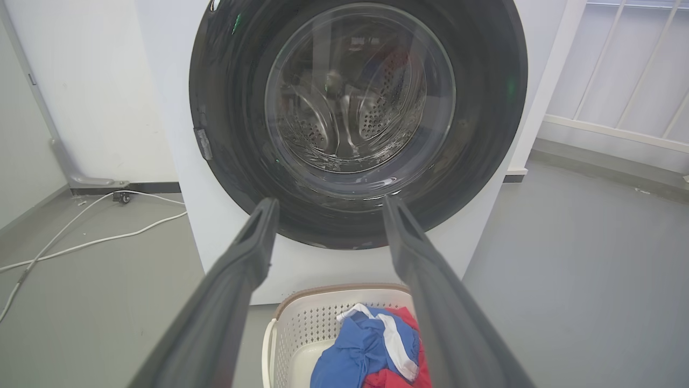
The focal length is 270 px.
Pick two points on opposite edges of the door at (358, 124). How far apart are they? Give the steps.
True span ≈ 47.8 cm
Edge pixels: (194, 124), (518, 124)
Apparent span = 518 - 194 = 324 px
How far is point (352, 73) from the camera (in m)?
0.424
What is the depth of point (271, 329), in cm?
43.9
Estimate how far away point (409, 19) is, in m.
0.360
